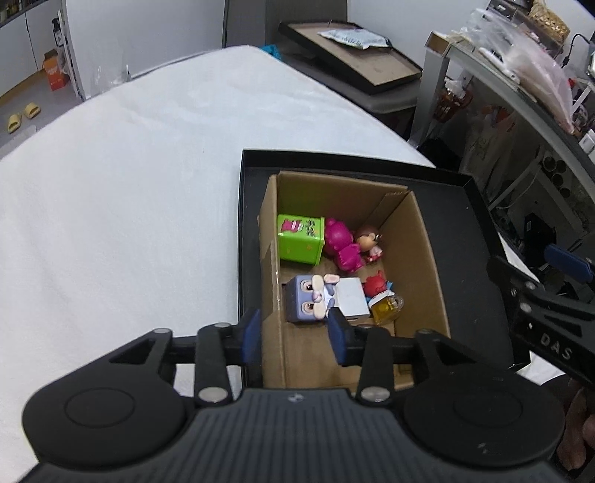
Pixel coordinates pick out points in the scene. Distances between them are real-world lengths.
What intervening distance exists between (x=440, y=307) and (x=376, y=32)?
103.1cm

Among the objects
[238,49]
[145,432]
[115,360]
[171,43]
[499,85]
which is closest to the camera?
[145,432]

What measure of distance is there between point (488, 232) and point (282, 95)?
46.9 centimetres

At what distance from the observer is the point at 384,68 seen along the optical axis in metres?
0.696

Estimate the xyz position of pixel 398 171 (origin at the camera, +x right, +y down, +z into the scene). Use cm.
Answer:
(16.8, -12.2, 40.9)

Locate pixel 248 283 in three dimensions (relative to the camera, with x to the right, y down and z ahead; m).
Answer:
(-0.049, 0.038, 0.297)

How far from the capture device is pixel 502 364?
0.297m

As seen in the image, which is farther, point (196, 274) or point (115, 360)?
point (196, 274)

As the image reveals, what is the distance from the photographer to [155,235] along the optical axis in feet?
1.008

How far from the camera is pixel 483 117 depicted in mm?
588

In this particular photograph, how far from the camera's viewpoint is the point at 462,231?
0.397m

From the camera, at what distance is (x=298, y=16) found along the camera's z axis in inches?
25.97

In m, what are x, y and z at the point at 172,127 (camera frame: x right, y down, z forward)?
(-0.206, -0.204, 0.407)

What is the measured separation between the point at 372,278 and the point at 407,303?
0.051 m

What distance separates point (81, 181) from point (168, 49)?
1.337m

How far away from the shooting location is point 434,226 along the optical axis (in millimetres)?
389

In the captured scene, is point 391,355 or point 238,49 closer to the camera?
point 391,355

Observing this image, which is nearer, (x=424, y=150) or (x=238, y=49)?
(x=238, y=49)

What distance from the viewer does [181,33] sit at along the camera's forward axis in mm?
1107

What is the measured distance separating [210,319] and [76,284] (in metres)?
0.178

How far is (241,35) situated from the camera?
1232 mm

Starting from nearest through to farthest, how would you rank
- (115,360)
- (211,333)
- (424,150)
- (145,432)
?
(145,432) < (115,360) < (211,333) < (424,150)

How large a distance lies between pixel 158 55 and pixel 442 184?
154.4 cm
